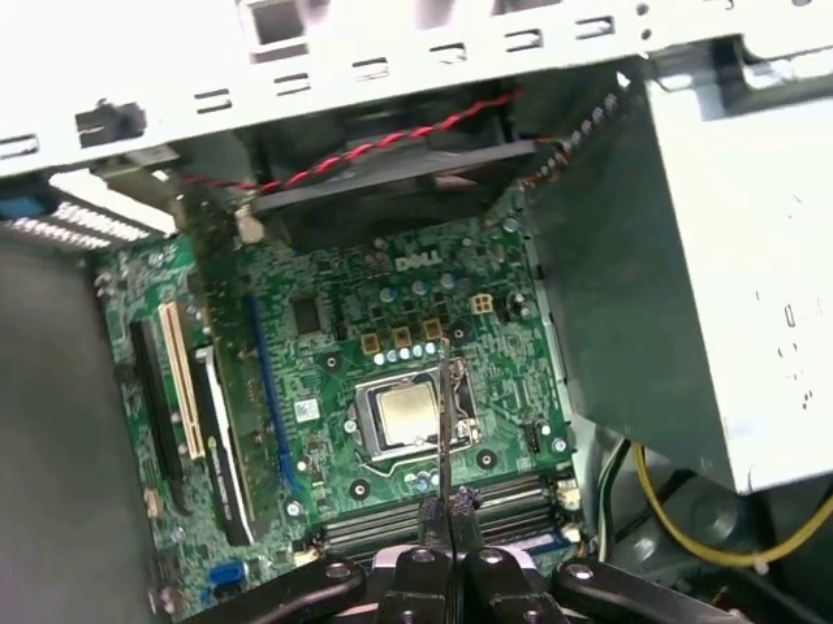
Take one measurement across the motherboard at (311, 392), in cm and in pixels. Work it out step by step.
Actual size: about 24.5 cm
Edge pixels: (128, 420), (551, 356)
Size in the image = sqrt((551 - 128)^2 + (420 - 356)^2) = 428 px
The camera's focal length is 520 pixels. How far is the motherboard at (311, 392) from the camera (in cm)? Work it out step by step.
Distance from the camera = focal length * actual size / size in the image = 520 * 24.5 / 428 = 29.8 cm
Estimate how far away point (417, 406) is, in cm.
29.3
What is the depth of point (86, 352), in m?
0.27
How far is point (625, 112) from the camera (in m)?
0.18
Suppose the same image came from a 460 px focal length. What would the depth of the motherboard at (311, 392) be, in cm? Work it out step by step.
Distance from the camera = focal length * actual size / size in the image = 460 * 24.5 / 428 = 26.3 cm
